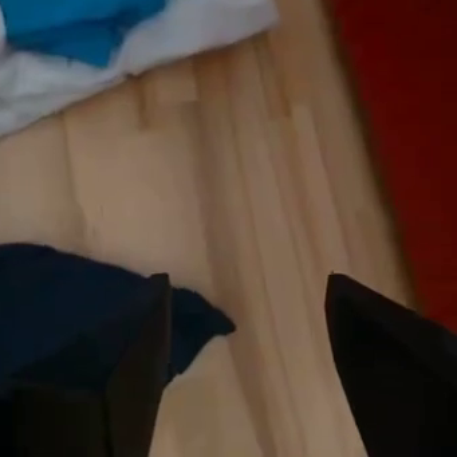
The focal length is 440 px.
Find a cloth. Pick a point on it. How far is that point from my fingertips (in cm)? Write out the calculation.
Where the fingertips would meet: at (250, 292), depth ≈ 10.9 cm
Cloth: at (73, 14), depth ≈ 34.3 cm
Forward = object depth - fingertip depth = 34.3 - 10.9 = 23.4 cm
Right of the fingertips ≈ -11.8 cm
Down from the fingertips ≈ -18.0 cm
Straight-line distance = √(forward² + right² + down²) = √(23.4² + (-11.8)² + (-18.0)²) = 31.8 cm
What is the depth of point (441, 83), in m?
0.329
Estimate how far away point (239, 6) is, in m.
0.395
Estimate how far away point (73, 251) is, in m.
0.399
